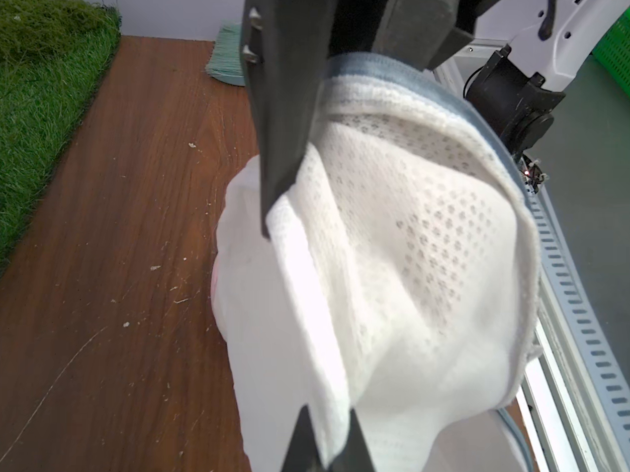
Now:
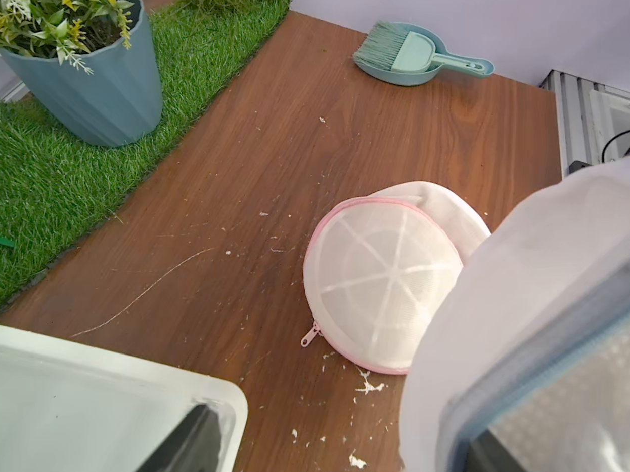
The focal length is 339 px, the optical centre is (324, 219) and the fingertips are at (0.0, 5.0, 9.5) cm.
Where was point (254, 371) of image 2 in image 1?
[192, 438]
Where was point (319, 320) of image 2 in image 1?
[242, 355]
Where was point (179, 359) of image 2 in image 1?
[102, 465]
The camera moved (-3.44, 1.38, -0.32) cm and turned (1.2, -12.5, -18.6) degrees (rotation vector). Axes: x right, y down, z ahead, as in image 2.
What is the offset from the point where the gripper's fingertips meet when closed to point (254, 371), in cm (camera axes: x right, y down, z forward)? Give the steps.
Same point in image 1: (192, 438)
Lens distortion: small, but non-square pixels can throw off triangulation
Estimated depth: about 30.6 cm
Right of the camera: about -6.3 cm
Down from the camera: about 12.7 cm
From the fingertips = (right, down, depth) - fingertips = (-6.3, 12.7, 30.6) - (0.0, 5.0, 9.5) = (-6.3, 7.7, 21.1) cm
Would closing now pinch that exact spot? no
